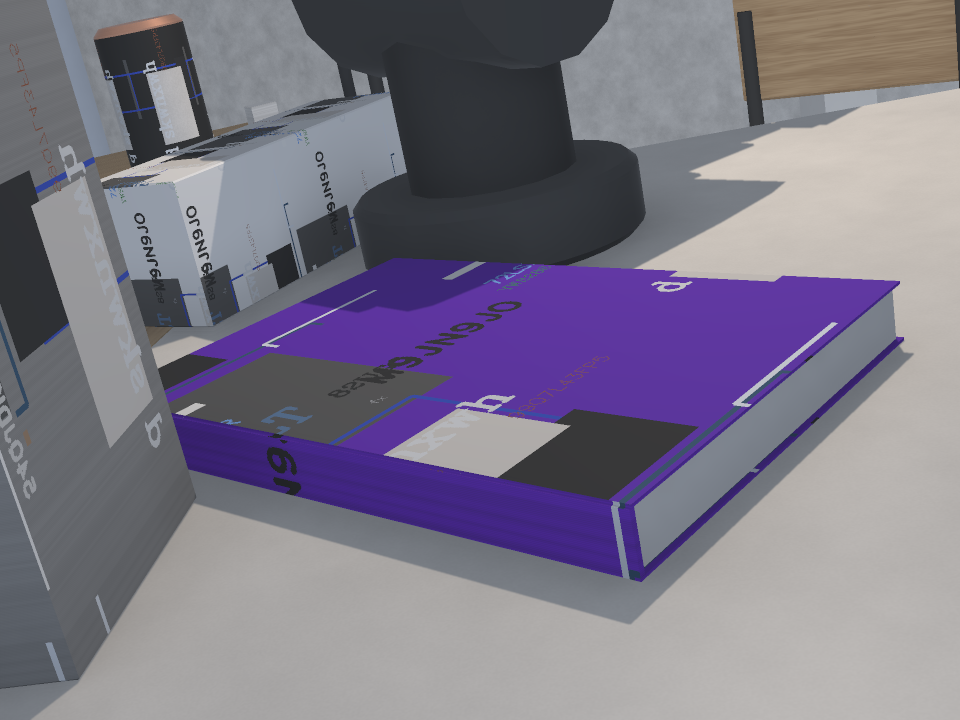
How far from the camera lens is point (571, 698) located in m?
0.250

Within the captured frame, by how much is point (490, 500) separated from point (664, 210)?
1.076ft

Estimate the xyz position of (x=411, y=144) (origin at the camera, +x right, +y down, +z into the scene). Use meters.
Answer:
(-0.032, -0.101, 0.568)

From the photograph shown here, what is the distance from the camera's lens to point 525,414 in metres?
0.342

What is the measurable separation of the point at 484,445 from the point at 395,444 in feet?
0.092

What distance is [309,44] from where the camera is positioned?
395.1 cm

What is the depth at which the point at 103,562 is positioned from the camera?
0.314 metres

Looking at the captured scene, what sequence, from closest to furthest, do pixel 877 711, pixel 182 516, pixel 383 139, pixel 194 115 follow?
pixel 877 711 < pixel 182 516 < pixel 383 139 < pixel 194 115

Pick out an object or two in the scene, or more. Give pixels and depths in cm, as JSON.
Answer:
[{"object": "book", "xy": [531, 397], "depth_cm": 35.4}]

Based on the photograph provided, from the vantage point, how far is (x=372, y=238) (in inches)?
22.31

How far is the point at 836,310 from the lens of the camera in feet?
1.222

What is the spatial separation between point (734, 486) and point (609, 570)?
4.9 centimetres

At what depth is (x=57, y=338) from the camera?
0.307 m

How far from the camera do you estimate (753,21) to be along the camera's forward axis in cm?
223.6

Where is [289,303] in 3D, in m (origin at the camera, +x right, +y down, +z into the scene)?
(-0.091, -0.027, 0.577)

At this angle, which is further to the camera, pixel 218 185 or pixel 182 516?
pixel 218 185

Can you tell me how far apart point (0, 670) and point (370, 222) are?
311 millimetres

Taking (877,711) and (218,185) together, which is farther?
(218,185)
